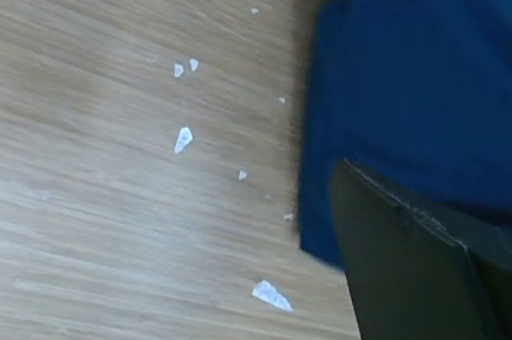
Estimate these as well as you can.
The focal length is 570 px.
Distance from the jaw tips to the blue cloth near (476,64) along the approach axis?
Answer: about 15.7 centimetres
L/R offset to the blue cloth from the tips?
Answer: right by 19.0 centimetres
